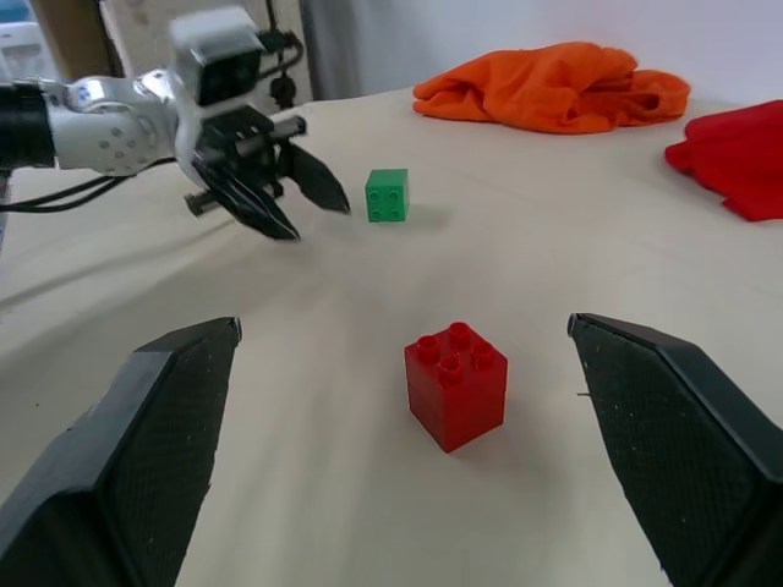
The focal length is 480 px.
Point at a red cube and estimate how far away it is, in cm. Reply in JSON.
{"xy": [458, 373], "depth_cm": 18.7}
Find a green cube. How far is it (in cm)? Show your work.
Location: (387, 184)
Edge pixels: (387, 170), (387, 220)
Size in pixels = 220 - 170 = 50 px
True size ~ 4.2 cm
Depth = focal length * true size / size in pixels = 480 * 4.2 / 50 = 40.3 cm
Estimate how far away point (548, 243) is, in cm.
34.7
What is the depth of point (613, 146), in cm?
51.7
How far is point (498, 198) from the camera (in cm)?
42.3
